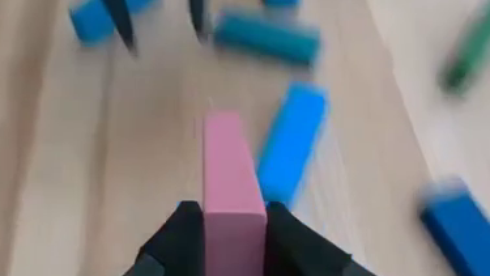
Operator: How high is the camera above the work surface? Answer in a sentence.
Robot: The lens's height over the work surface is 22.1 centimetres.
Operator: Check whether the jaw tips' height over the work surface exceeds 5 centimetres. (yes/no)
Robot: Yes.
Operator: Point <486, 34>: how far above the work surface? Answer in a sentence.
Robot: Point <486, 34> is 2.4 centimetres above the work surface.
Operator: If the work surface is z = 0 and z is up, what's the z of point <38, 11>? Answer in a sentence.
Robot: Measured up from the work surface, point <38, 11> is at 0.0 centimetres.
